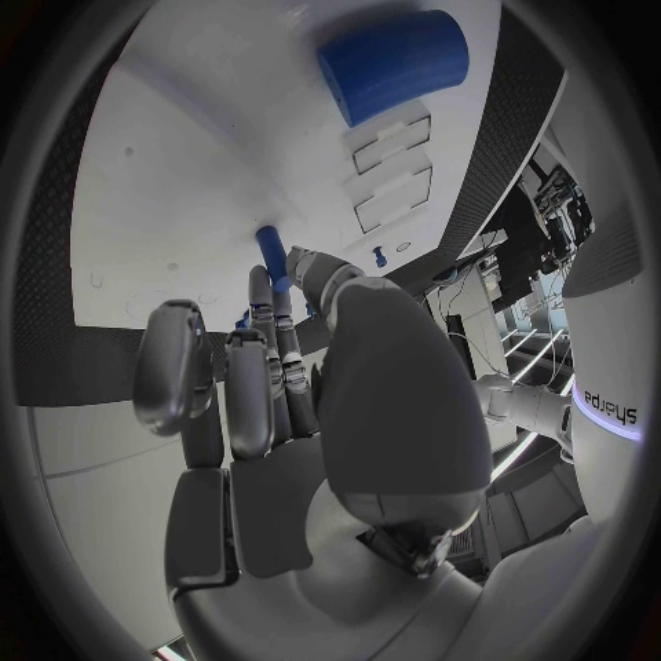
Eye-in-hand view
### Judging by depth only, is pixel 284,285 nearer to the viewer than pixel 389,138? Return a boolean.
false

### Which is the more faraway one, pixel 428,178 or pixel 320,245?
pixel 320,245

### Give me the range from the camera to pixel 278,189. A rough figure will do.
about 11 centimeters

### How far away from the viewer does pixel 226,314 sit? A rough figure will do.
about 24 centimeters

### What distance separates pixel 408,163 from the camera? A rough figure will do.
about 10 centimeters

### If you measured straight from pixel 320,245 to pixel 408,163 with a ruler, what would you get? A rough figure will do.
about 11 centimeters

